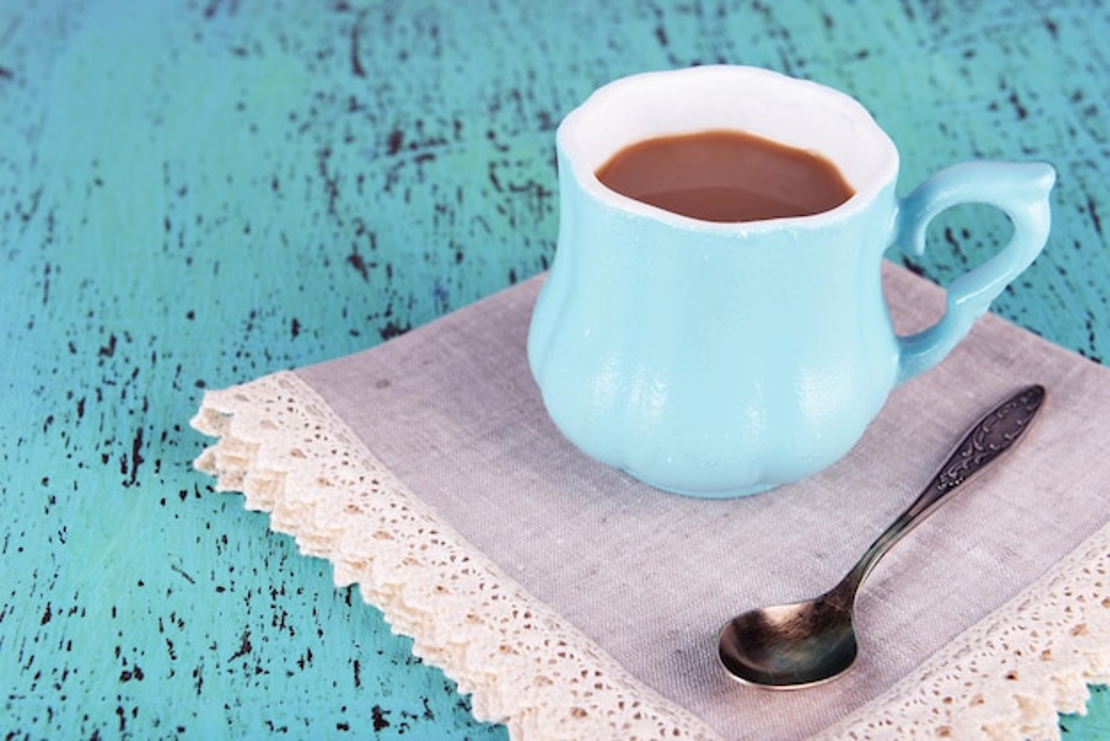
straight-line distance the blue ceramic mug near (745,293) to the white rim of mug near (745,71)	3 in
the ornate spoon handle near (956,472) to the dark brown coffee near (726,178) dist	3 in
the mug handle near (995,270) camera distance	20 in
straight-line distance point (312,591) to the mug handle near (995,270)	7 in
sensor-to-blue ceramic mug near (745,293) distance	19 in
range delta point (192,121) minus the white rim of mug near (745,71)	8 in
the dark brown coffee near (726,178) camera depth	21 in
